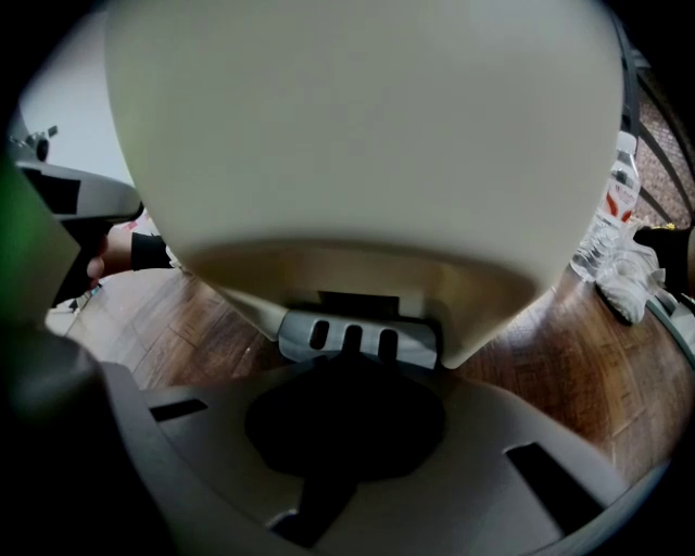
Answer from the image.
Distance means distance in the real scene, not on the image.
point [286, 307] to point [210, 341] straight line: 4.3 inches
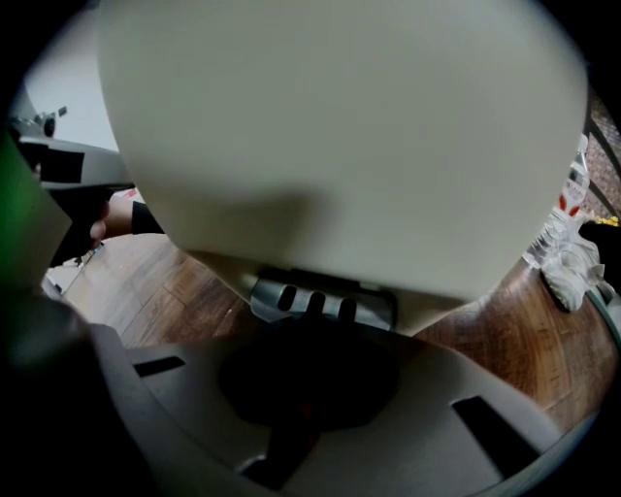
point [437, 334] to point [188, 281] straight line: 12.6 inches
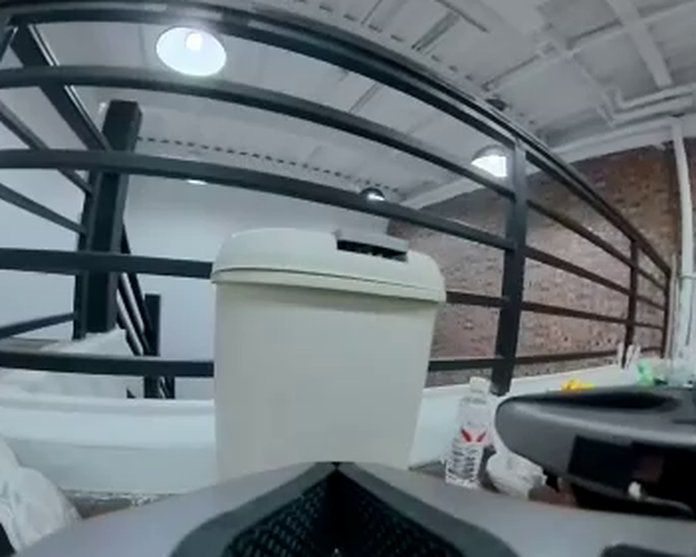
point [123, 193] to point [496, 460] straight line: 72.7 inches
